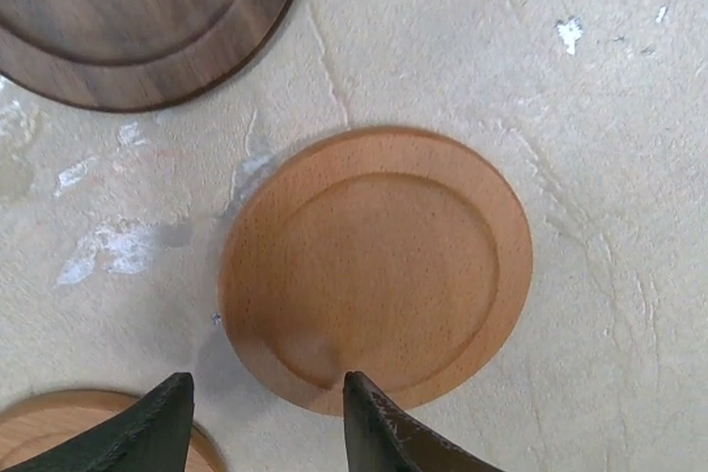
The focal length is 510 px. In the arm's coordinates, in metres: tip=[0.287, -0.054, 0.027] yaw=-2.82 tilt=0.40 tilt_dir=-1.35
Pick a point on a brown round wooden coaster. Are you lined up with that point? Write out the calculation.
Brown round wooden coaster: at (98, 45)
Going straight down, the gripper lands at: (267, 370)
Offset right in the picture ≈ -0.036 m
Offset up in the picture ≈ 0.089 m
Picture right, in the arm's axes = (cos(yaw), sin(yaw)) = (cos(-2.82), sin(-2.82)) = (-0.949, -0.316)
Picture up, in the arm's axes = (-sin(yaw), cos(yaw)) = (0.316, -0.949)
Move = offset right × picture right + offset up × picture up = -0.036 × (-0.949, -0.316) + 0.089 × (0.316, -0.949) = (0.062, -0.073) m
Goal = tip + move = (0.287, -0.054) + (0.062, -0.073) = (0.349, -0.127) m
Length of the move = √(0.062² + (-0.073)²) = 0.096 m
Lined up (within 0.02 m)? 0.096 ≥ 0.02, so no
